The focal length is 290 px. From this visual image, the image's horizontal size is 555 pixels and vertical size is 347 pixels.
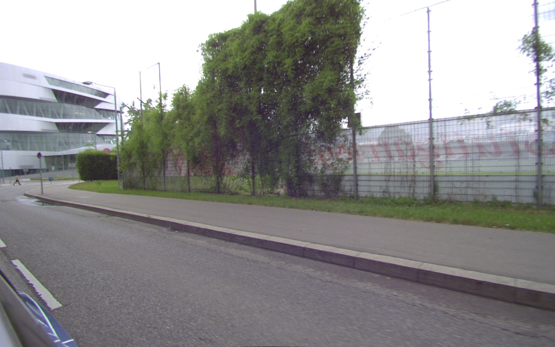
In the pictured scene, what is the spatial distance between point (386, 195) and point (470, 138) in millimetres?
2993

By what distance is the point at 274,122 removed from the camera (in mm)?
12456

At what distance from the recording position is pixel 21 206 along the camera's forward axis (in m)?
16.2

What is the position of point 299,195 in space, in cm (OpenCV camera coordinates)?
(112, 92, 1213)

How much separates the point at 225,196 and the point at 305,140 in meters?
5.36

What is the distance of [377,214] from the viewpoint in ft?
24.7

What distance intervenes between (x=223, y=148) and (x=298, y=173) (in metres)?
5.08

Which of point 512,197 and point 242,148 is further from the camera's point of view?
point 242,148

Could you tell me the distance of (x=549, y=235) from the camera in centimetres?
512

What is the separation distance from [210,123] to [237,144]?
6.95ft

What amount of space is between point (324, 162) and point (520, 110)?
19.4 ft

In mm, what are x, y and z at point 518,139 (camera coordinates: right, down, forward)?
(6687, -882, 7873)

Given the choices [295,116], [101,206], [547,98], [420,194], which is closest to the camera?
[547,98]

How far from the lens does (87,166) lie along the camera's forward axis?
37.0m

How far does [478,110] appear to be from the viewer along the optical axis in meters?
8.39

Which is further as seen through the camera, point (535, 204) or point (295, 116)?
point (295, 116)

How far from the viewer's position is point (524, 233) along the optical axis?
17.5ft

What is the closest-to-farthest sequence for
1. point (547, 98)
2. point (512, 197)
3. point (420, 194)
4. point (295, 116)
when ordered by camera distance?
point (547, 98)
point (512, 197)
point (420, 194)
point (295, 116)

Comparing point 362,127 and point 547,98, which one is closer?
point 547,98

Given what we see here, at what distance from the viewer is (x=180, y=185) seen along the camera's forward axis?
20220 millimetres

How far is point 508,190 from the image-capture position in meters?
8.03

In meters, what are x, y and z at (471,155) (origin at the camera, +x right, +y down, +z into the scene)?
(5.83, -0.48, 8.51)

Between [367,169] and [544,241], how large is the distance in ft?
19.3
